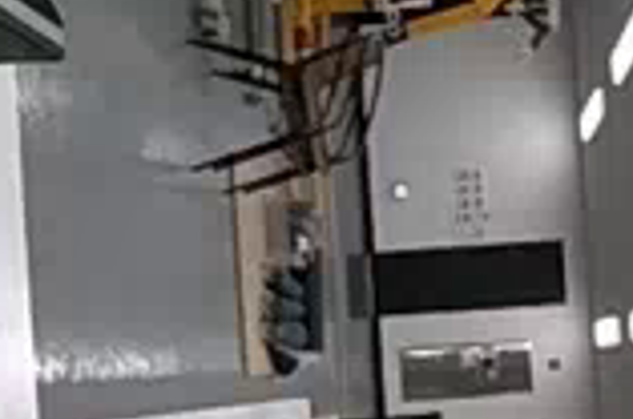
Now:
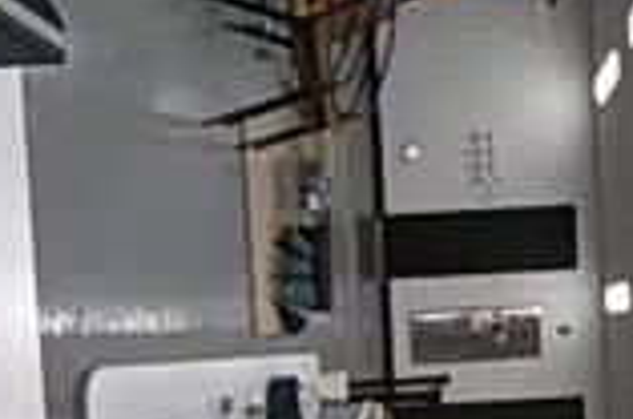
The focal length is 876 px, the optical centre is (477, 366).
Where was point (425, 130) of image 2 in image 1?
[413, 170]
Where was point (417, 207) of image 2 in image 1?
[407, 244]
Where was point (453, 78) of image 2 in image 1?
[440, 118]
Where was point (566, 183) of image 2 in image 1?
[553, 219]
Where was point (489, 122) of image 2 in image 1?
[476, 161]
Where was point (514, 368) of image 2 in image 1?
[505, 403]
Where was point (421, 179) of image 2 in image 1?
[410, 217]
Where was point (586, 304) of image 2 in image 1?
[576, 338]
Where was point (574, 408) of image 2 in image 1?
out of view
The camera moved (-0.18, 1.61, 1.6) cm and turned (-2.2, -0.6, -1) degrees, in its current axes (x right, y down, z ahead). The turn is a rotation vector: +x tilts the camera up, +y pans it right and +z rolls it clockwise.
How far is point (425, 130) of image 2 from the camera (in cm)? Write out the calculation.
Match in image 1: (413, 170)
Lens distortion: small
With the camera's turn undone = (413, 170) rotated by (2.2, 0.6, 1) degrees = (425, 133)
Shift in y = 133 − 130 = 3 px, too small to triangulate
Depth ≈ 793.6 cm
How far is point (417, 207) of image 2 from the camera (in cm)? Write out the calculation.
Match in image 1: (407, 244)
Lens distortion: small
With the camera's turn undone = (407, 244) rotated by (2.2, 0.6, 1) degrees = (418, 208)
Shift in x = 418 − 417 = 1 px, too small to triangulate
Depth ≈ 797.9 cm
